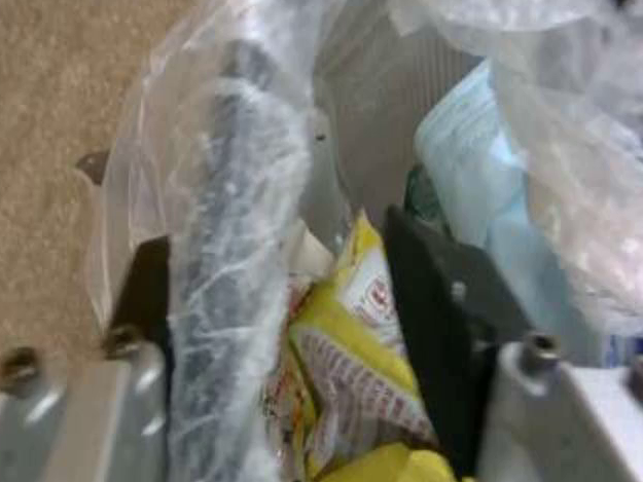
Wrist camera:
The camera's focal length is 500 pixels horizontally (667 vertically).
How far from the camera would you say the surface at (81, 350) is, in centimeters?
Looks like 34.1cm.
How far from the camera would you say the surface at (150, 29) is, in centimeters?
Looks like 39.7cm.
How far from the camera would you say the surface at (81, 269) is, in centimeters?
Looks like 35.2cm.
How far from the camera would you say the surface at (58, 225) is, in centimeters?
Looks like 35.6cm.
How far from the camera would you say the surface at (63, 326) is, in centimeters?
Looks like 34.2cm.
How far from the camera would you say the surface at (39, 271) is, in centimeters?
Looks like 34.7cm.
